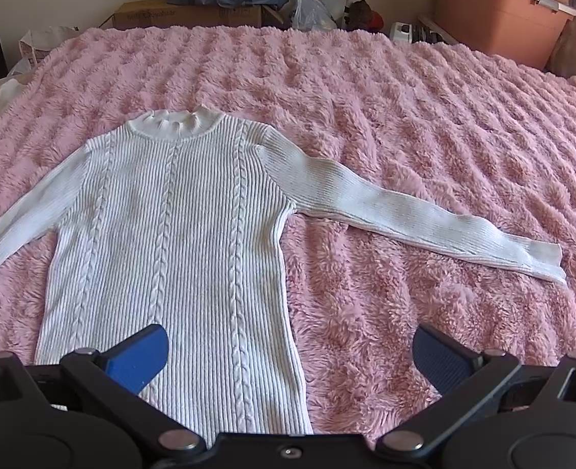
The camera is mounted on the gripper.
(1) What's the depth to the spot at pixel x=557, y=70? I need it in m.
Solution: approx. 1.265 m
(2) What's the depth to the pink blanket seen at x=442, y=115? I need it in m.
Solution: approx. 0.696 m
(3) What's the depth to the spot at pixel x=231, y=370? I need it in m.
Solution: approx. 0.374 m
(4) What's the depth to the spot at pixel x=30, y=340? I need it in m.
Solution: approx. 0.369 m
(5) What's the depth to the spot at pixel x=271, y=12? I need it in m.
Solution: approx. 1.511 m
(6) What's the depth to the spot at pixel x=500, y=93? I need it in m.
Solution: approx. 0.828 m
